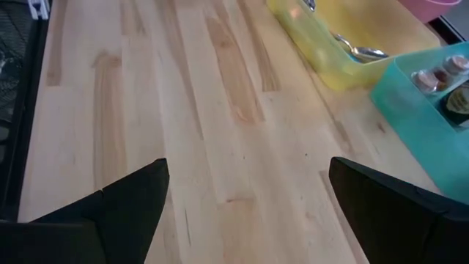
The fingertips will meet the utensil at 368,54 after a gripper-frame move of 0.217 metres right, 0.035 metres up and 0.322 metres forward.
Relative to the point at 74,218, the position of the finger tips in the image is higher.
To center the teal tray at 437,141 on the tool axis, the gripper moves 0.245 metres right and 0.062 metres down.
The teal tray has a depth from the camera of 0.296 metres.
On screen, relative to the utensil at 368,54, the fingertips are lower.
